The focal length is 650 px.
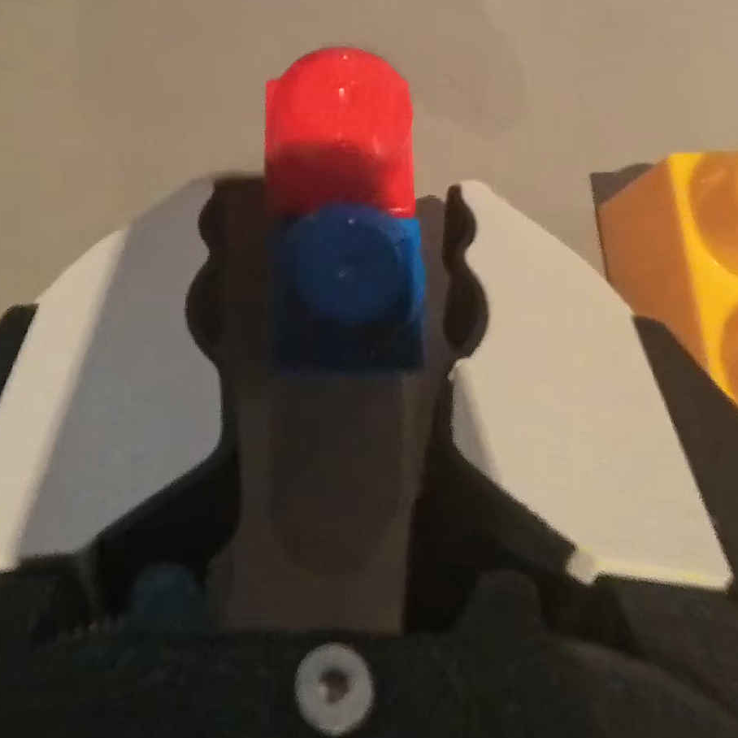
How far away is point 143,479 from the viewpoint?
0.234 feet

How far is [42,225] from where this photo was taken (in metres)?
0.162

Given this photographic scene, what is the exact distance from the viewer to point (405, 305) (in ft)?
0.371

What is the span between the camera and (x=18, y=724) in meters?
0.052

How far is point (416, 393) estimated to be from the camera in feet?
0.550

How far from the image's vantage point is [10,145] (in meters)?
0.163
